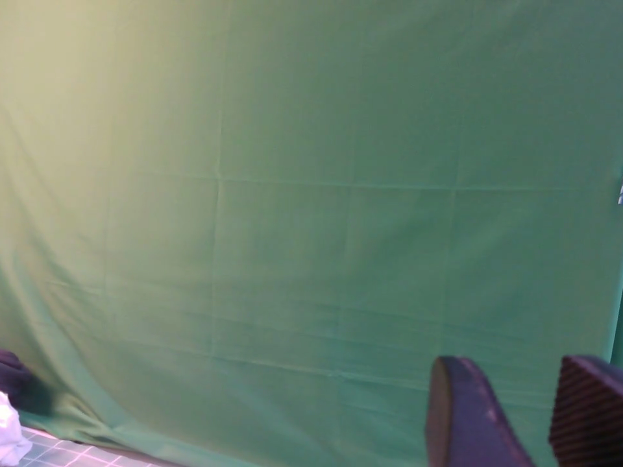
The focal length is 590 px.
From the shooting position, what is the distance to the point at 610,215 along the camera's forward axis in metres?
0.633

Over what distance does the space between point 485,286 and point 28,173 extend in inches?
27.49

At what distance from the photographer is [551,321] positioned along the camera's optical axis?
0.661m

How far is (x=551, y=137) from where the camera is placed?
650 millimetres

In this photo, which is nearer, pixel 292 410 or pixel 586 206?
pixel 586 206

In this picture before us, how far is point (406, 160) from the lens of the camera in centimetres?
70.6

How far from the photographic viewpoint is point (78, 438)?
879 mm

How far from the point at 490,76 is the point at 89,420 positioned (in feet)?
2.459

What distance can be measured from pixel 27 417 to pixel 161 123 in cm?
50.5

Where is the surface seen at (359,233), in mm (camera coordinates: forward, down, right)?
(733, 0, 59)

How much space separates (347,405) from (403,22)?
476 millimetres

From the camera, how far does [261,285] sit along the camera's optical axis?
78.6 cm

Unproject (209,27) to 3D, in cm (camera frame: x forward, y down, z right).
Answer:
(79.2, -27.5, -13.6)

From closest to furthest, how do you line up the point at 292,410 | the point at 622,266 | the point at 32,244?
the point at 622,266 < the point at 292,410 < the point at 32,244

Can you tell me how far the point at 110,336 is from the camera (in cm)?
87.5

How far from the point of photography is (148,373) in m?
0.858

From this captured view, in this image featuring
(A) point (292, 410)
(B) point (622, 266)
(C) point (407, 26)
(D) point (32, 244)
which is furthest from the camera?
(D) point (32, 244)

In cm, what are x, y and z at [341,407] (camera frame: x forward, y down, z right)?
(75.4, 22.3, 3.9)

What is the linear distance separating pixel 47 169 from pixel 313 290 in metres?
0.463

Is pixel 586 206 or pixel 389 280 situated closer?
pixel 586 206

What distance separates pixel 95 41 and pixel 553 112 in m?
0.630

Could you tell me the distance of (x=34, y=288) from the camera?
0.932 m

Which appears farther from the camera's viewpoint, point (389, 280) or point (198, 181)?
point (198, 181)
